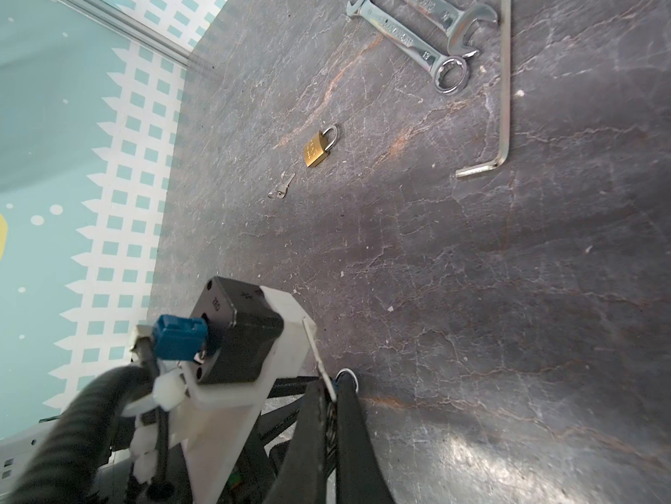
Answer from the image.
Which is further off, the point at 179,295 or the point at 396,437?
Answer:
The point at 179,295, I'd say.
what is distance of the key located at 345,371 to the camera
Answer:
Looks like 220mm.
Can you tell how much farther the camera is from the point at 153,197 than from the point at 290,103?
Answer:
419mm behind.
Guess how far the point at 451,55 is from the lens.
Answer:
I'd say 179mm.
